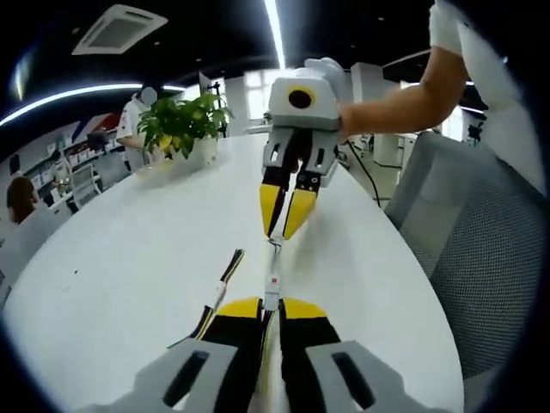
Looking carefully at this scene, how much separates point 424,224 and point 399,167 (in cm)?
378.1

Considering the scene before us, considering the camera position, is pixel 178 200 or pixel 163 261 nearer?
pixel 163 261

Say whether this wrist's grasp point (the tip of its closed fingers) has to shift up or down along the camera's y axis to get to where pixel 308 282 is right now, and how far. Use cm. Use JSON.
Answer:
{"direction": "down", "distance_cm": 2.4}

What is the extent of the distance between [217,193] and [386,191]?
2353 millimetres

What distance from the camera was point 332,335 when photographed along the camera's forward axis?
0.06 m

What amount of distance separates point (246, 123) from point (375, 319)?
5793 millimetres

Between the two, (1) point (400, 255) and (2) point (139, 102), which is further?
(2) point (139, 102)

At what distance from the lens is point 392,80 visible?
315.2 centimetres

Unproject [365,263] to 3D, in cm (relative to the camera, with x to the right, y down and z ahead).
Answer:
(11.5, 6.1, 19.7)

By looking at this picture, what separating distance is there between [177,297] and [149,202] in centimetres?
37.7

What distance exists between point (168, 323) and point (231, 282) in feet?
0.29

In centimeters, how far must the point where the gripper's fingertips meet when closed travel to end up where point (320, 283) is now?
8.4

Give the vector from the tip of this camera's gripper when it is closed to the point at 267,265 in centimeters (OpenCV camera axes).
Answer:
(-0.3, 1.1, 9.0)

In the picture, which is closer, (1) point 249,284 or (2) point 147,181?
(1) point 249,284

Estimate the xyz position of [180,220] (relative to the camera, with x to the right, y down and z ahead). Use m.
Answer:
(-0.184, 0.012, 0.328)

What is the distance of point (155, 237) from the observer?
11.15 inches

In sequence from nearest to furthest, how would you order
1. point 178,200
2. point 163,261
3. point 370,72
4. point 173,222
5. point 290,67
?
point 163,261 → point 173,222 → point 178,200 → point 370,72 → point 290,67

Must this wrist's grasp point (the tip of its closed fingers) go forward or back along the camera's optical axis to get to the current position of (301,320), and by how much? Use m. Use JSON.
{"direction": "back", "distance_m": 0.044}

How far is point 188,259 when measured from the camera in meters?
0.23

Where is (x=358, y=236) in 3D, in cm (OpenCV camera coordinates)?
(12.6, 3.2, 24.5)

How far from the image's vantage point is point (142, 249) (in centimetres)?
25.1

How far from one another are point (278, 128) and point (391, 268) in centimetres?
22.0

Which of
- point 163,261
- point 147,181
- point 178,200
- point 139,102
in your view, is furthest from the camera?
point 139,102

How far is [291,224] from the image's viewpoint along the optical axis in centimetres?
16.2

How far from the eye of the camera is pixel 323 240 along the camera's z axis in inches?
9.68

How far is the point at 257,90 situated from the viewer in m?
4.57

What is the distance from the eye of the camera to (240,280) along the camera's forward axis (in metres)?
0.20
